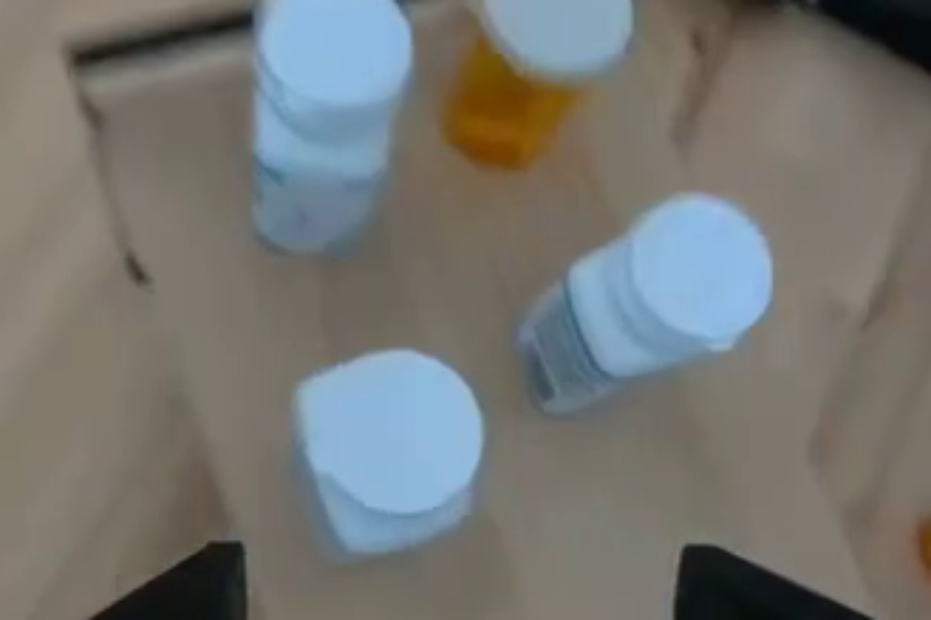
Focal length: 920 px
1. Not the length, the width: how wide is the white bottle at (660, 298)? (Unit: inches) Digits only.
1.4
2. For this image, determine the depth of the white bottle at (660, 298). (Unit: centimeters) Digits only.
23.1
